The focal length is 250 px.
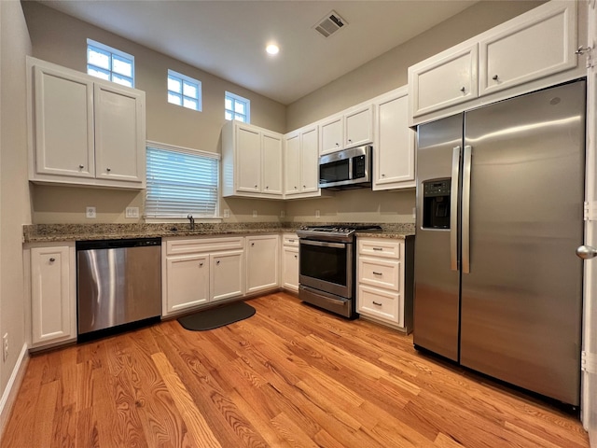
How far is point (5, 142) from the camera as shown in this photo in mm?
1512

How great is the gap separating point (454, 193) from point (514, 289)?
0.71 metres

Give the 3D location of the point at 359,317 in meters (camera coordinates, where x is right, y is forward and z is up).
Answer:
(0.69, 2.79, -1.06)

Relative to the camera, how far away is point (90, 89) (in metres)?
2.36

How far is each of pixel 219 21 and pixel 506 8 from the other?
9.03ft

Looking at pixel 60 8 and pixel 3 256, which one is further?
pixel 60 8

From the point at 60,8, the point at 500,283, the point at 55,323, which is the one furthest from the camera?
the point at 60,8

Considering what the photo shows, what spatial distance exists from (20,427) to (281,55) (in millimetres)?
3918

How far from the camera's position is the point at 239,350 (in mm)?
2090

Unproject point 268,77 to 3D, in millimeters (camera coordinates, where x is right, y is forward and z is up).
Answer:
(-451, 3660, 2172)

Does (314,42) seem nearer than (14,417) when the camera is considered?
No

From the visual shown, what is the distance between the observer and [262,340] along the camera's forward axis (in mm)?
2270

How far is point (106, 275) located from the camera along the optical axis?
7.52 feet

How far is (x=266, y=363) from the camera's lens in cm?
190

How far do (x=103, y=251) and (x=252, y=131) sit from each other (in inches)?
94.2

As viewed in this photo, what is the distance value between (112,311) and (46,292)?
20.2 inches

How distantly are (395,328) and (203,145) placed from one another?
11.0 ft

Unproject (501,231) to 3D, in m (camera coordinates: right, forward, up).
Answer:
(1.32, 1.60, -0.05)

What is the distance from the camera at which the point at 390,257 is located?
2.46m

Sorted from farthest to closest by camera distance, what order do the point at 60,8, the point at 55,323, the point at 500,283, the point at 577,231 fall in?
the point at 60,8 → the point at 55,323 → the point at 500,283 → the point at 577,231

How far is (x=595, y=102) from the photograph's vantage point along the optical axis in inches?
47.4

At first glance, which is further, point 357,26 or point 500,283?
point 357,26

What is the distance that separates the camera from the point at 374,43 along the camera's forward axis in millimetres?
2926
